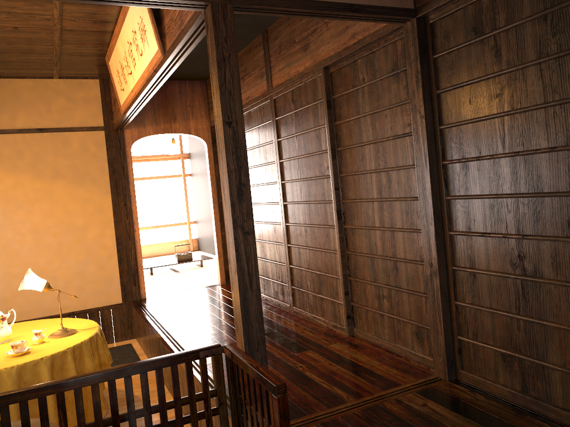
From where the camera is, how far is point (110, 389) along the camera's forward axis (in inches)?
76.7

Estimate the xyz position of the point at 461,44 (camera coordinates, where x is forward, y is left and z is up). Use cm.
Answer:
(248, -89, 78)

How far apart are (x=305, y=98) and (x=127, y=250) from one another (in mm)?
3027

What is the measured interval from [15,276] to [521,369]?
4943 mm

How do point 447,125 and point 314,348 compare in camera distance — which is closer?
point 447,125

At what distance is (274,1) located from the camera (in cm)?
232

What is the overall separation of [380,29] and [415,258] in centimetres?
140

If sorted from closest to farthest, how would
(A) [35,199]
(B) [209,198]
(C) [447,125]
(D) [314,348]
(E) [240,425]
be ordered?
(E) [240,425] → (C) [447,125] → (D) [314,348] → (A) [35,199] → (B) [209,198]

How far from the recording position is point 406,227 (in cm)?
304

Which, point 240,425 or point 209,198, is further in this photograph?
point 209,198

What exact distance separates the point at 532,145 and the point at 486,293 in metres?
0.79

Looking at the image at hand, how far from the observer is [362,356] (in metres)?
3.23

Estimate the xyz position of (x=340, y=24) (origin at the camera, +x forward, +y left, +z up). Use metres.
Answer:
(3.36, -0.38, 1.19)

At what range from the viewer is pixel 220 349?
6.97 feet

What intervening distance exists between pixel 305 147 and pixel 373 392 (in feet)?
6.64

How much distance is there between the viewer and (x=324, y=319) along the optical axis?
397cm

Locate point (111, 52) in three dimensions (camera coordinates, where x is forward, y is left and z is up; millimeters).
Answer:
(4521, 1589, 1346)

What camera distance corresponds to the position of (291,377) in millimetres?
2994

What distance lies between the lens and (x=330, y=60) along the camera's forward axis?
3.50m

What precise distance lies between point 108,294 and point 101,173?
1399 mm

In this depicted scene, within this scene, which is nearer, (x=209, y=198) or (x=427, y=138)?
(x=427, y=138)

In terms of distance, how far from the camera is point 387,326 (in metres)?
3.31

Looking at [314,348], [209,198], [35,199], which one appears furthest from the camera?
[209,198]
